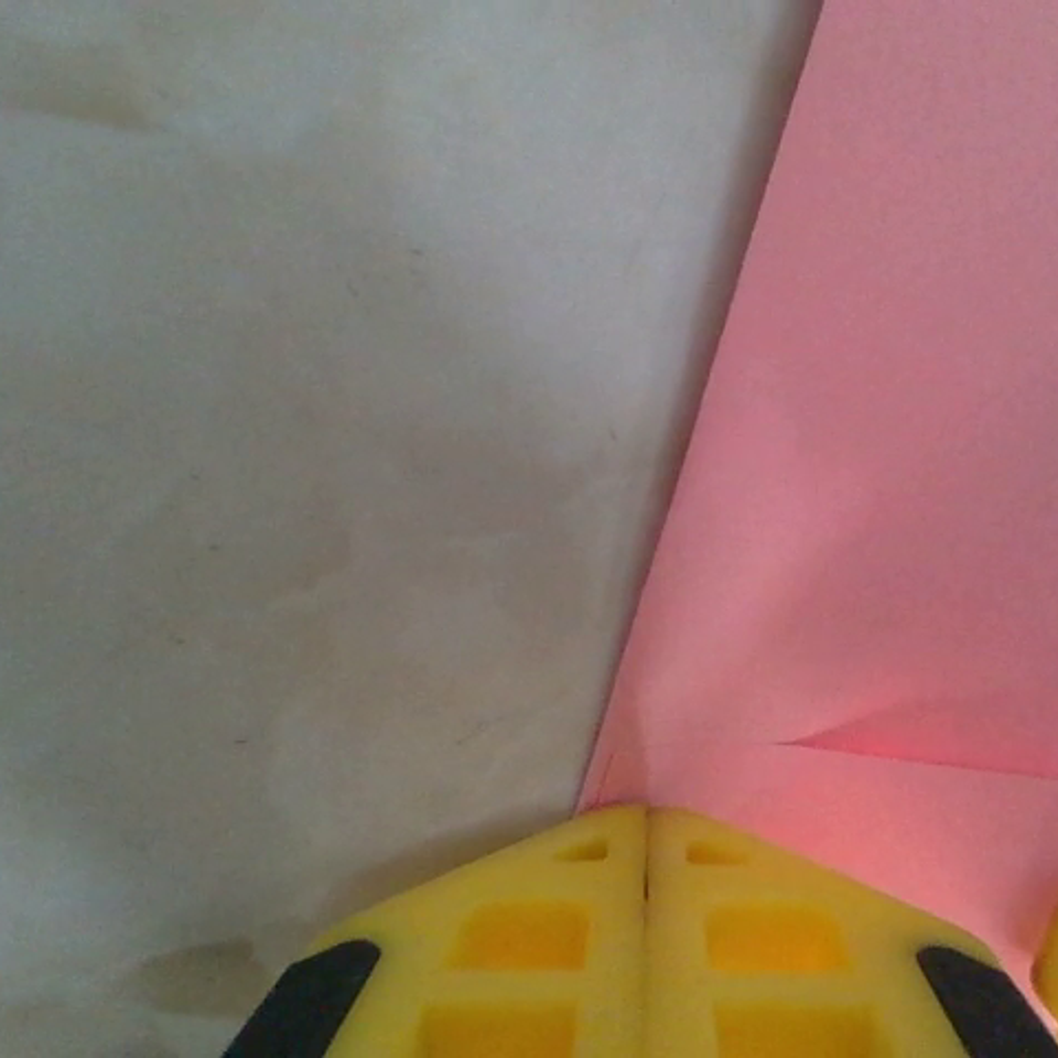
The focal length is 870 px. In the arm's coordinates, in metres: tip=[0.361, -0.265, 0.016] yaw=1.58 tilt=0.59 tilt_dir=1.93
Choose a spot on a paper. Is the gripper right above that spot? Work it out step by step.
Paper: at (955, 644)
Going straight down, the gripper lands at: (639, 844)
Gap right in the picture ≈ 0.047 m
Gap up in the picture ≈ 0.015 m
Picture right, in the arm's axes = (cos(yaw), sin(yaw)) = (cos(1.58), sin(1.58)) = (-0.009, 1.000)
Picture up, in the arm's axes = (-sin(yaw), cos(yaw)) = (-1.000, -0.009)
Move = gap right * picture right + gap up * picture up = 0.047 * (-0.009, 1.000) + 0.015 * (-1.000, -0.009) = (-0.015, 0.047) m
Goal = tip + move = (0.361, -0.265) + (-0.015, 0.047) = (0.346, -0.218) m
Distance to move = sqrt((-0.015)^2 + 0.047^2) = 0.049 m
Lined up (within 0.02 m)? 0.049 >= 0.02, so no
